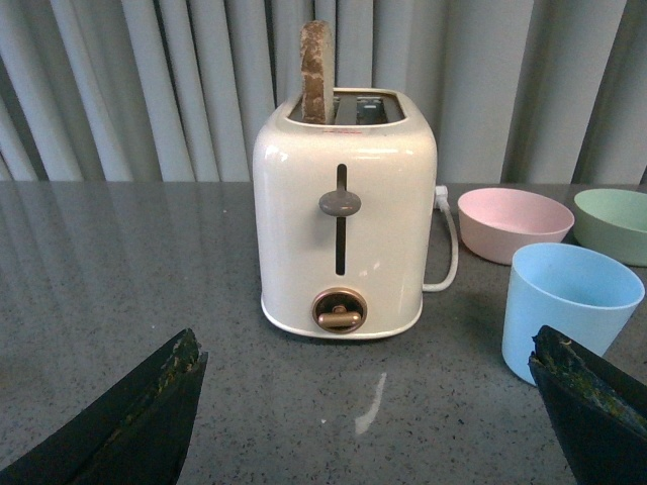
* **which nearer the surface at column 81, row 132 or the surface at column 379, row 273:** surface at column 379, row 273
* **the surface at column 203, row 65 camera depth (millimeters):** 549
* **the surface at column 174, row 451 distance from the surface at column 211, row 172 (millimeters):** 588
